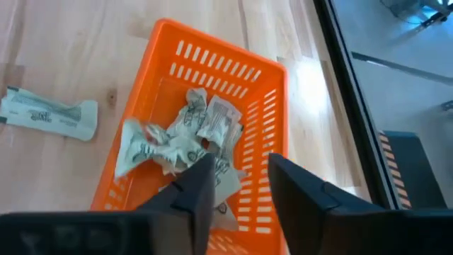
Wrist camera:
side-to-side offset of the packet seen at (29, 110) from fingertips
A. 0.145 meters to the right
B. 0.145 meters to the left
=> B
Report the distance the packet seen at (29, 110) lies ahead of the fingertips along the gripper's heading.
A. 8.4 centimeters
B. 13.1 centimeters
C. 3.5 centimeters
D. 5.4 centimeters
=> D
